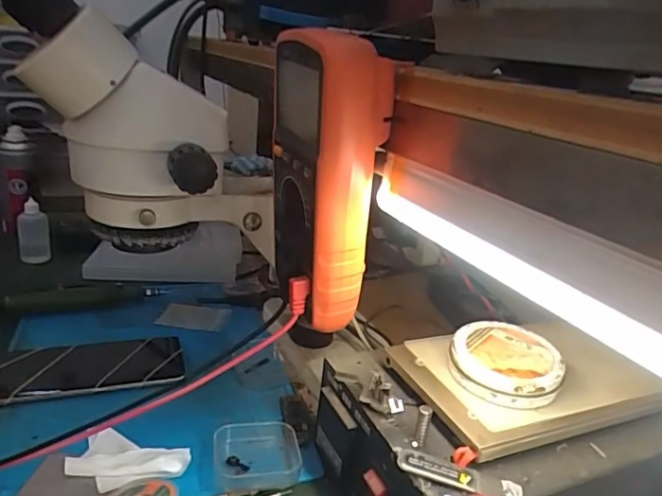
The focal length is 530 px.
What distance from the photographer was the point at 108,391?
46.3 centimetres

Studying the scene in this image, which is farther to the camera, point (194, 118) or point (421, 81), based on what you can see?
point (194, 118)

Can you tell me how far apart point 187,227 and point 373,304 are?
26.3 cm

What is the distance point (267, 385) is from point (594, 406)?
0.283 metres

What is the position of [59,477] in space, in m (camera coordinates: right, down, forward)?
(-0.191, 0.161, 0.379)

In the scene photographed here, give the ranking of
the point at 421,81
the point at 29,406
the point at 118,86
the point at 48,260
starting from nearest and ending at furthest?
the point at 421,81 → the point at 118,86 → the point at 29,406 → the point at 48,260

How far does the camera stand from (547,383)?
0.335 metres

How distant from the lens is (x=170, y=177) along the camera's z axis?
393mm

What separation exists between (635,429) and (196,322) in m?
0.436

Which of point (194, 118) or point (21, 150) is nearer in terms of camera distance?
point (194, 118)

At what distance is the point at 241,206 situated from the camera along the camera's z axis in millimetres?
455

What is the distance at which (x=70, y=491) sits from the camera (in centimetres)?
37.2

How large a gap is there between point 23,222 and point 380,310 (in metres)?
0.475

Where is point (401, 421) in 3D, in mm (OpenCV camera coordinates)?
(46, 113, 346)

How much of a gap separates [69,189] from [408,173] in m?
0.723

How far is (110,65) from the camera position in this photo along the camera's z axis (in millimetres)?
363

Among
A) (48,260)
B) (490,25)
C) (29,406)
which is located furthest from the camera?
(48,260)

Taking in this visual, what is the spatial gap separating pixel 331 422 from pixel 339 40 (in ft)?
0.846

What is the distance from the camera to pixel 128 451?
40.7 cm

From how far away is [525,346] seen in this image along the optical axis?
1.208 ft

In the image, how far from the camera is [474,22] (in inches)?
10.58

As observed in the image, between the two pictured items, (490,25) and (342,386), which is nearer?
(490,25)

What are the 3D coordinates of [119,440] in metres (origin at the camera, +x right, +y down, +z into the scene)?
(-0.163, 0.149, 0.417)
